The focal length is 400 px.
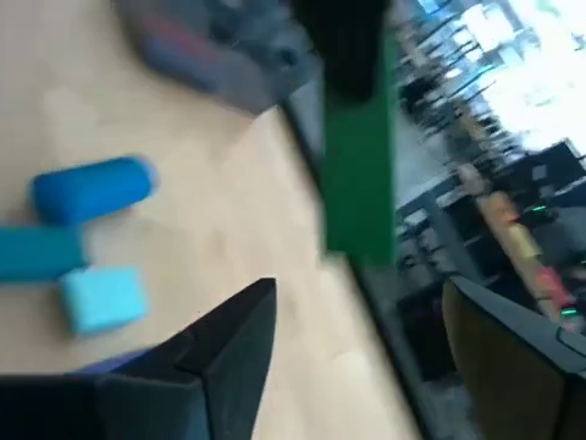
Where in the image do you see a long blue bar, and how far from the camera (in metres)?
(0, 254), 0.185 metres

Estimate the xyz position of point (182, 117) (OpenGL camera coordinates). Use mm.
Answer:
(-101, 94, -372)

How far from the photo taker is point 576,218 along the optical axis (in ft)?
8.954

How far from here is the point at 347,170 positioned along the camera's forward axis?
0.409 feet

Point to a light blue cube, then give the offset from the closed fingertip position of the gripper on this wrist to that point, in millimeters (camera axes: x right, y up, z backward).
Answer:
(104, 300), offset (-113, -21, -97)

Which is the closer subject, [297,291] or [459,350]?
[459,350]

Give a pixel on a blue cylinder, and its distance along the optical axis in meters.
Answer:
(92,190), 0.223 meters

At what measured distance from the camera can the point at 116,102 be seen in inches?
12.46

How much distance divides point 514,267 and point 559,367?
2.664m

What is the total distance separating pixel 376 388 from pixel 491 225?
2.401 meters

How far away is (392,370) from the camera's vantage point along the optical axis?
1.359ft

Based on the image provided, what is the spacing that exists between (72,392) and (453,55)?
14.953ft

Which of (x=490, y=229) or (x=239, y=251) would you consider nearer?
(x=239, y=251)

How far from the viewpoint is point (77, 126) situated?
0.275 m

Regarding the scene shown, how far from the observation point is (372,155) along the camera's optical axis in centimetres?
12.5

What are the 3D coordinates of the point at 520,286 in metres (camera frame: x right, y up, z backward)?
(1.395, -0.407, -2.319)

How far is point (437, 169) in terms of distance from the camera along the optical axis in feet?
12.903

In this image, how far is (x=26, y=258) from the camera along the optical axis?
0.192 metres

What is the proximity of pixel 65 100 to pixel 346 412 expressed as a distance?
1.039 ft

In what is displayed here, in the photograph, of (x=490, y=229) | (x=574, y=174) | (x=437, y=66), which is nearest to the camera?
(x=490, y=229)
